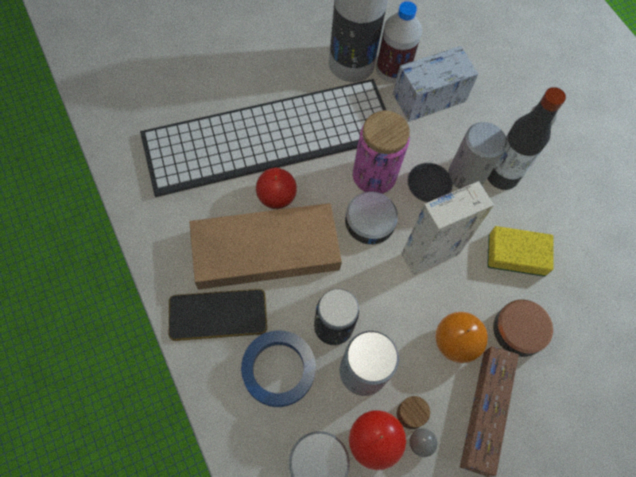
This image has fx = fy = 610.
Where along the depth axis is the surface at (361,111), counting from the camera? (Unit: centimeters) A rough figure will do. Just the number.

109

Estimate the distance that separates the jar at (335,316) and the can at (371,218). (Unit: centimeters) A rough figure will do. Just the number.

21

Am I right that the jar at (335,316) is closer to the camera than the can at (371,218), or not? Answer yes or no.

yes

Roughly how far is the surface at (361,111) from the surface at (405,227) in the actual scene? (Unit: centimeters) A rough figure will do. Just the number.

23

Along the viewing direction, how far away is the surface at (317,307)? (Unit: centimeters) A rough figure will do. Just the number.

87

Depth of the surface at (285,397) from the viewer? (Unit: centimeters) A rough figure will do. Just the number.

88

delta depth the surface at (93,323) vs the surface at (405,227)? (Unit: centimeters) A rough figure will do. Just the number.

52

